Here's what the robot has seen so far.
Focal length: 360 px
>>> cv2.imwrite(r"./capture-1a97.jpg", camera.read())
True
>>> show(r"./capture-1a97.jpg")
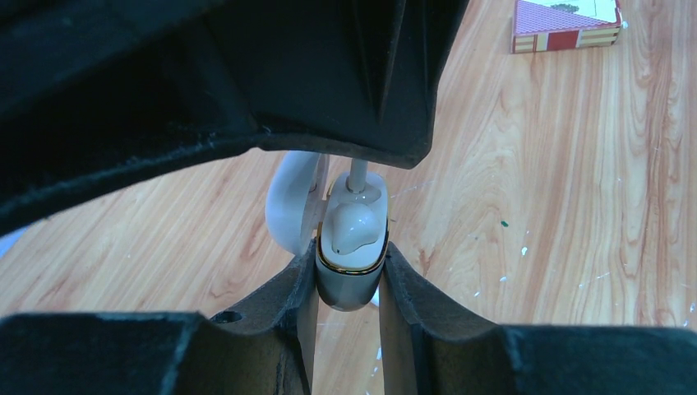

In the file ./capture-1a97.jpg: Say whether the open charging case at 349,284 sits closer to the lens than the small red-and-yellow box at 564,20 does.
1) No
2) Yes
2
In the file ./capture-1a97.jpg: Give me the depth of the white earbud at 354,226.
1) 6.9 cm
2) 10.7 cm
2
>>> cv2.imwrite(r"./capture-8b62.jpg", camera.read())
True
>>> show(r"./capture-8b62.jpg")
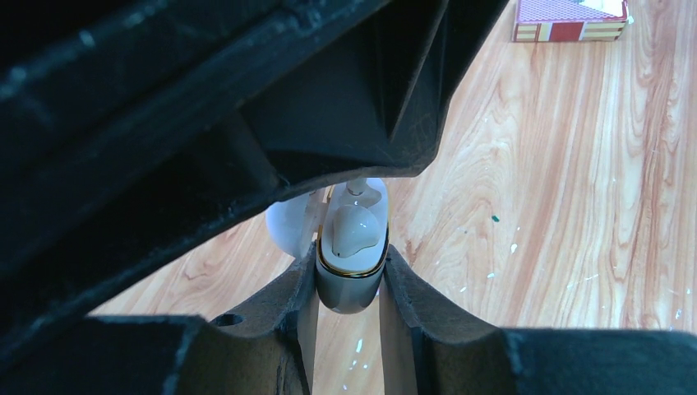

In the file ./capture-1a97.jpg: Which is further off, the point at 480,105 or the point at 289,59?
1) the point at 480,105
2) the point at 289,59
1
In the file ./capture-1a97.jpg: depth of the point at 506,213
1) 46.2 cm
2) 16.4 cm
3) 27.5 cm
3
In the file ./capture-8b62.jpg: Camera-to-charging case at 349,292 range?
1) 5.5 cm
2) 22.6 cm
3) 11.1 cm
3
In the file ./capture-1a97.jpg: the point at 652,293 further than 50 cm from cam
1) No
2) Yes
1
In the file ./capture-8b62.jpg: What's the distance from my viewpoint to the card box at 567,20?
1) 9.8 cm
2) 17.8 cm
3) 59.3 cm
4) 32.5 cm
4
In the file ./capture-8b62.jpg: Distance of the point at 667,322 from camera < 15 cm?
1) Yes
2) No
2
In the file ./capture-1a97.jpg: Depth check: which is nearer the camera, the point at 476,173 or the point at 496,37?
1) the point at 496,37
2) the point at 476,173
2
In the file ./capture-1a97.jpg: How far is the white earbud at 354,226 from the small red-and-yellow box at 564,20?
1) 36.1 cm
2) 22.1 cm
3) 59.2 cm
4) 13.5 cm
1
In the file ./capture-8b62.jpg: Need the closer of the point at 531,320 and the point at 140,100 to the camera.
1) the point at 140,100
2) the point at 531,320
1
